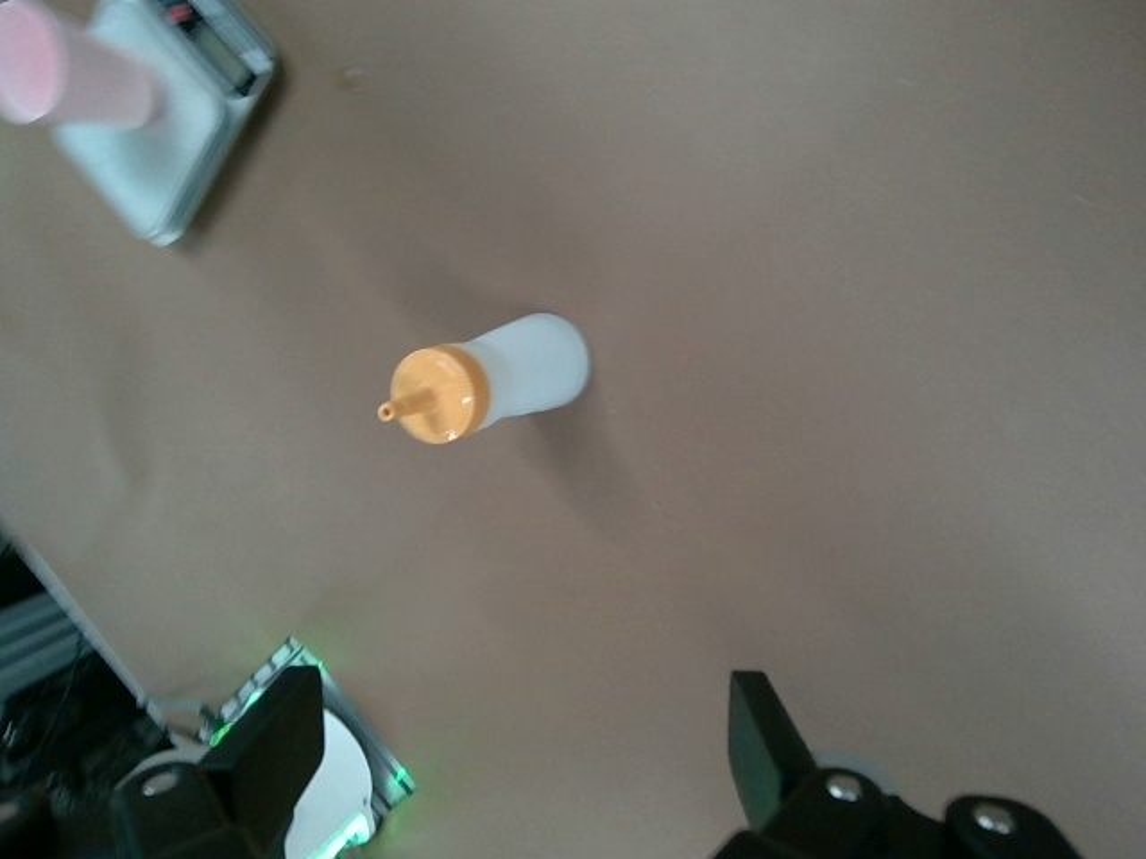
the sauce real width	2.1 inches.
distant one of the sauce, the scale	The scale.
